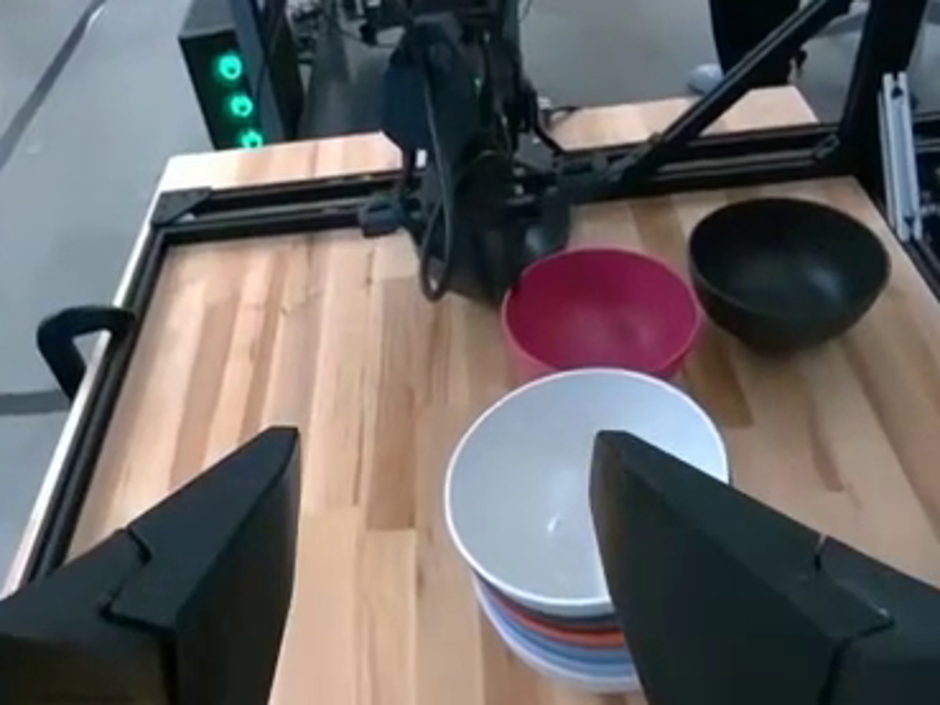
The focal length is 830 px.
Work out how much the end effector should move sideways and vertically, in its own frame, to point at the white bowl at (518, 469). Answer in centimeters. The gripper should go 6.5 cm to the right and 18.2 cm down.
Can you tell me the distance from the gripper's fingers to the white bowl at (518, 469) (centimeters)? I estimate 37.4 cm.
